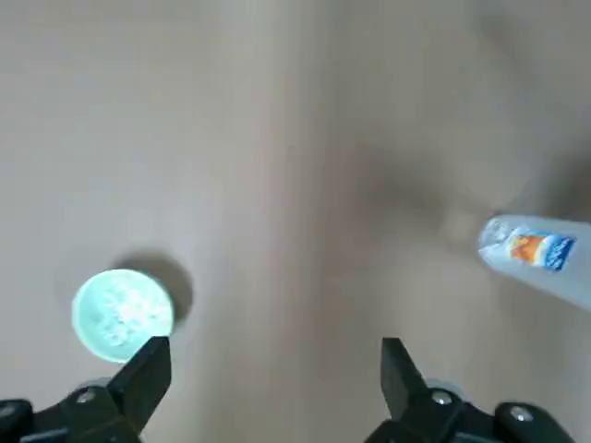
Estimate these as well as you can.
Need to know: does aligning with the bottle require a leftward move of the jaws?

no

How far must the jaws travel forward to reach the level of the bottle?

about 10.5 in

